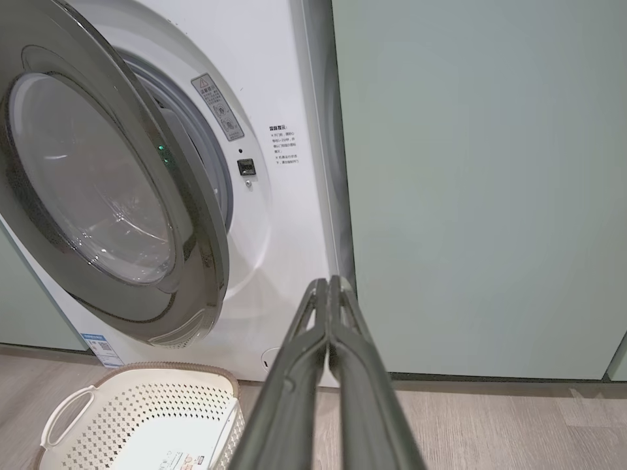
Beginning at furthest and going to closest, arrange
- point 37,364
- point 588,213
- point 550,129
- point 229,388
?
point 37,364 → point 229,388 → point 588,213 → point 550,129

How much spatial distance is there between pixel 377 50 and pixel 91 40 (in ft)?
0.858

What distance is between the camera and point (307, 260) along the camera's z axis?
0.476m

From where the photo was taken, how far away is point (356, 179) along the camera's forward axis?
401 millimetres

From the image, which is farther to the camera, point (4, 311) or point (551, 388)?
point (4, 311)

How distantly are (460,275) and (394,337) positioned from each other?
0.162 metres

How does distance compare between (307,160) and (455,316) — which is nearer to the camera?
(307,160)

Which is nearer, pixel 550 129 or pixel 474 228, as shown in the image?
pixel 550 129

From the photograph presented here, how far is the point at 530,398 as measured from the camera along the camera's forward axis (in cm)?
58.0

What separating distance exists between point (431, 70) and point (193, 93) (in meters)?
0.280

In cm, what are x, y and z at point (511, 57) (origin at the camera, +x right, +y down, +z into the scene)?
(19.8, -17.9, 30.7)

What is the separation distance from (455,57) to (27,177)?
24.79 inches

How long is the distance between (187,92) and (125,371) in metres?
0.515

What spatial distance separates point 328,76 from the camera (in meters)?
0.362

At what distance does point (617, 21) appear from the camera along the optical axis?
0.275 metres

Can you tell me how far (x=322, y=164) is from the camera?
40.4 cm

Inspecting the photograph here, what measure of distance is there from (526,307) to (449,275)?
0.422 feet

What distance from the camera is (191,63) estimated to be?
0.378m

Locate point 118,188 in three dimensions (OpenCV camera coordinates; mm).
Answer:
(-312, -74, 518)

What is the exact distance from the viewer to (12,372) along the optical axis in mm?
883

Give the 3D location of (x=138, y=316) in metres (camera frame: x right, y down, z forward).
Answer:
(-0.278, 0.130, 0.515)

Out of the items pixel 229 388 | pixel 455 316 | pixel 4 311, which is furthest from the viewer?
pixel 4 311

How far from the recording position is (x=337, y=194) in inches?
17.29
